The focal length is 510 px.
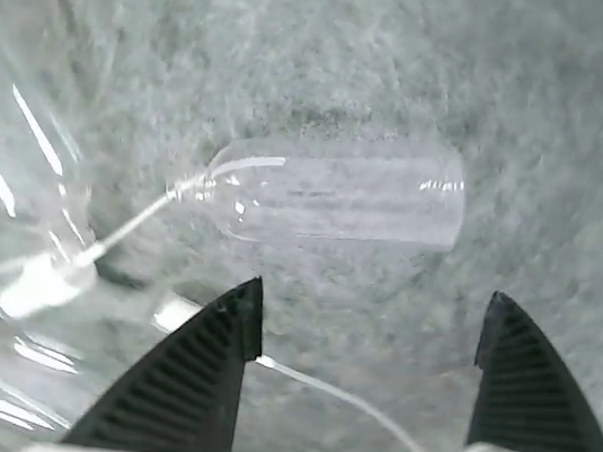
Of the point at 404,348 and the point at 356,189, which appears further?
the point at 404,348

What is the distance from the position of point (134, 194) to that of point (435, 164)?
5.10 inches

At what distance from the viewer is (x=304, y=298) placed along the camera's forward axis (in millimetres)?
237

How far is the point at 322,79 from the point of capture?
0.666 feet

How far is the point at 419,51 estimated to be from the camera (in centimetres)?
19.8

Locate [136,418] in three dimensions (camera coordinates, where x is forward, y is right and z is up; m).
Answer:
(0.088, -0.028, -0.033)

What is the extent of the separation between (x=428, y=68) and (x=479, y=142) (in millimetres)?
38

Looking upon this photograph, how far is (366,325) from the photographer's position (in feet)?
0.79

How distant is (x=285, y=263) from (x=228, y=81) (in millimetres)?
83

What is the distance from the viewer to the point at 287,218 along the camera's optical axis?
224 mm

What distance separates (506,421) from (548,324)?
0.18 m

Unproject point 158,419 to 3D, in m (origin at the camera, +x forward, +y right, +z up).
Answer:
(0.089, -0.024, -0.033)

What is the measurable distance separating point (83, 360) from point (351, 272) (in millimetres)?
133

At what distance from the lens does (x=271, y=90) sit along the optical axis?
0.20m

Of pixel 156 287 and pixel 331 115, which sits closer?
pixel 331 115

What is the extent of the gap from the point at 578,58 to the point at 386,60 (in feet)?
0.25

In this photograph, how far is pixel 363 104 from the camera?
20.6cm

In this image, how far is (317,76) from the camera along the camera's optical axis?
0.664ft

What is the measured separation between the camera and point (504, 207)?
220 millimetres

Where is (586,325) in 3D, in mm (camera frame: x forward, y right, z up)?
(242, 137, -48)

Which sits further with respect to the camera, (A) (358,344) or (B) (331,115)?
(A) (358,344)
